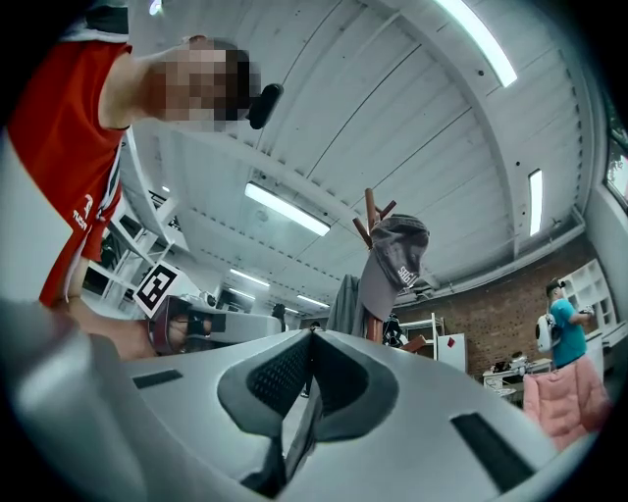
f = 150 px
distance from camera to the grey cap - 0.30 meters.
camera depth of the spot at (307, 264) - 3.61 meters.
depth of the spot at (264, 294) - 5.38 meters.
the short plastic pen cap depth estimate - No short plastic pen cap visible.
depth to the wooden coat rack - 0.47 meters.
